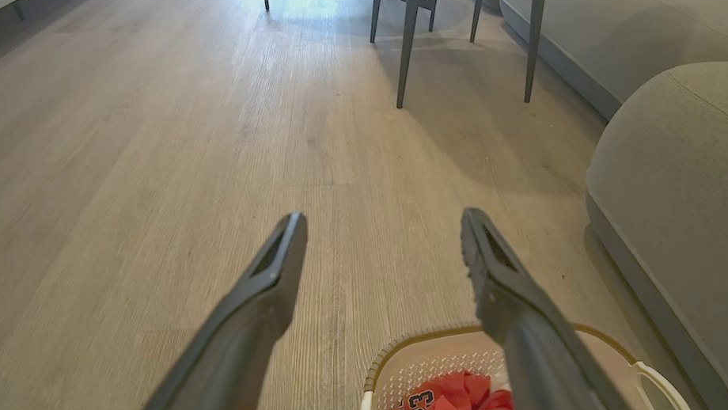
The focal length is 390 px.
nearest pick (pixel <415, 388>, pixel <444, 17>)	Pixel <415, 388>.
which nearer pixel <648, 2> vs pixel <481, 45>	Pixel <648, 2>.
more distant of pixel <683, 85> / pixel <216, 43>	Pixel <216, 43>.
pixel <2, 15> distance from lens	1.57 m.
